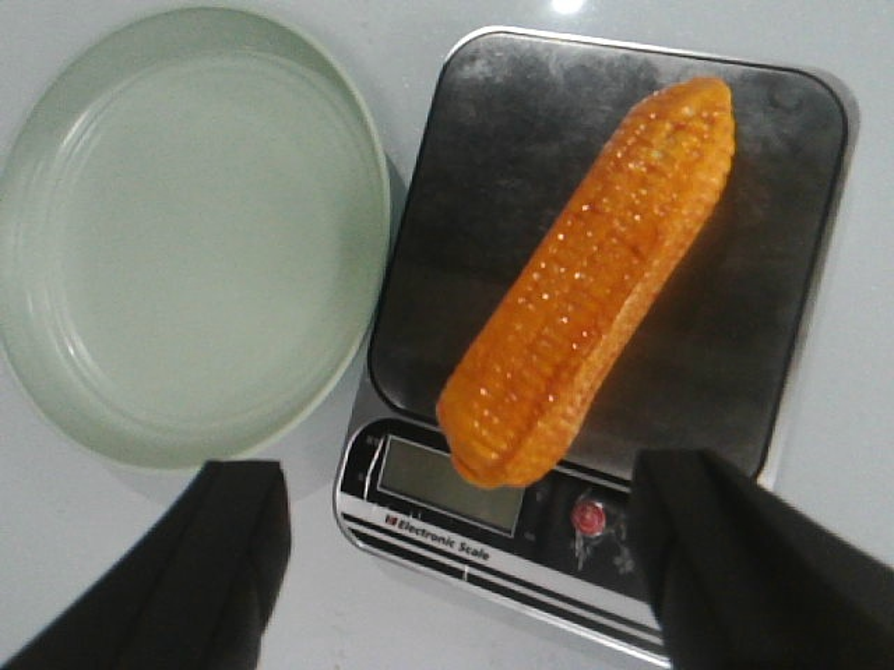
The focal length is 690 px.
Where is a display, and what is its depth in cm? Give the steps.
Position in the image: (447, 482)
Edge pixels: (382, 460), (519, 511)
Apparent size = √((519 - 382)² + (511 - 460)²) = 146 px
Real size ≈ 5.4 cm
Depth = focal length · real size / apparent size = 690 · 5.4 / 146 = 25.5 cm
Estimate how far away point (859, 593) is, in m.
0.07
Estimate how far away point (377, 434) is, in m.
0.26
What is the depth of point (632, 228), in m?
0.19
